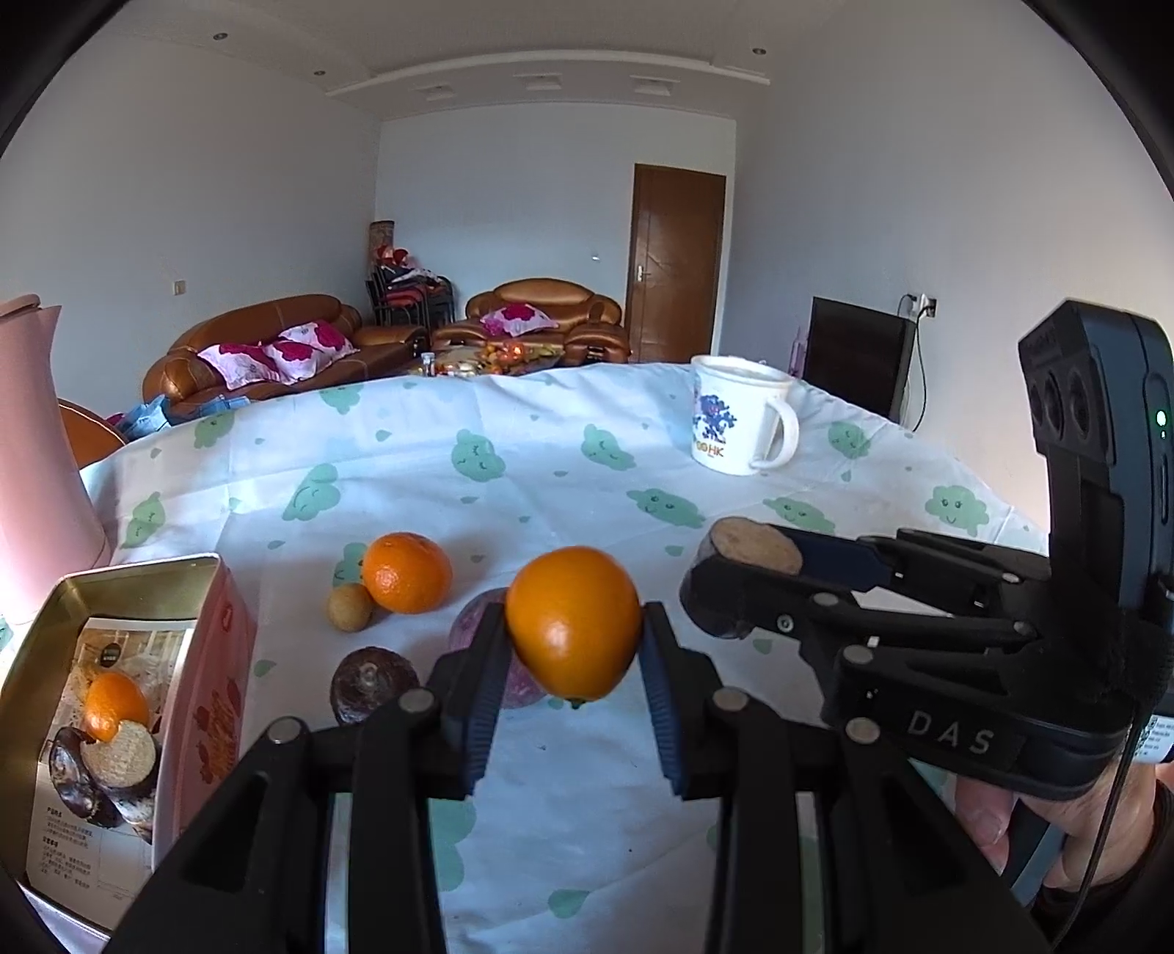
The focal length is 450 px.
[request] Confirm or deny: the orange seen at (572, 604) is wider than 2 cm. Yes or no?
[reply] Yes
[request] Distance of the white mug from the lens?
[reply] 36.3 cm from the camera.
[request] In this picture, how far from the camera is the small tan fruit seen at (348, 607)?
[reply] Estimated at 19.9 cm.
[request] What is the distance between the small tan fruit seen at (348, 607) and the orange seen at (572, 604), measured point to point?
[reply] 15.1 cm
